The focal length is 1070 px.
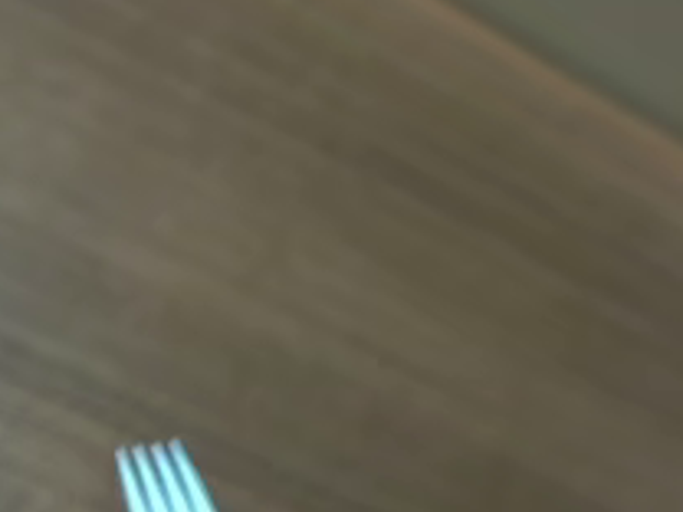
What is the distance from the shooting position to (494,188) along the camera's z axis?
0.446m

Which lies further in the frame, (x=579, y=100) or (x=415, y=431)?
(x=579, y=100)

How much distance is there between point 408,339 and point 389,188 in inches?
2.49

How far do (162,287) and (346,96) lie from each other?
120 mm

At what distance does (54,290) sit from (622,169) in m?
0.253

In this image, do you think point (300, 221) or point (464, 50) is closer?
point (300, 221)

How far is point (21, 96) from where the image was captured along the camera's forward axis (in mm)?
380

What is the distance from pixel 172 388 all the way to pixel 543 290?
15.9 centimetres

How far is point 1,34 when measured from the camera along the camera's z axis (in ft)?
1.276

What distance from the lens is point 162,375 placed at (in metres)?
0.353

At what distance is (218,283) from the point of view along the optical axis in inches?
14.85

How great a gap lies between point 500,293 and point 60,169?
174 millimetres

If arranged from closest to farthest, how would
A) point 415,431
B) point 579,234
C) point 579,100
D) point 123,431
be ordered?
1. point 123,431
2. point 415,431
3. point 579,234
4. point 579,100

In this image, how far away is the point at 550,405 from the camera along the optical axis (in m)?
0.409

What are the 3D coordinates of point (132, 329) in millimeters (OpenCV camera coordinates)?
(-71, 25, 356)

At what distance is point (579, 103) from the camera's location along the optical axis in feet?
1.599

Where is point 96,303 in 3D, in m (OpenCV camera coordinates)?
(-0.083, 0.016, 0.355)

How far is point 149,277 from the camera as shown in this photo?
368 mm

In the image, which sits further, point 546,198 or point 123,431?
point 546,198

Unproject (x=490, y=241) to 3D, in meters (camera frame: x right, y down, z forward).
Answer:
(0.056, -0.005, 0.434)

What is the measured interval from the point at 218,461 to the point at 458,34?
225mm

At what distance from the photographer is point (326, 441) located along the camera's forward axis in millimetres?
366

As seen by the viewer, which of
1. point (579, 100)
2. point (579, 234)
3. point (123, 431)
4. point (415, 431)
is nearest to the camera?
point (123, 431)
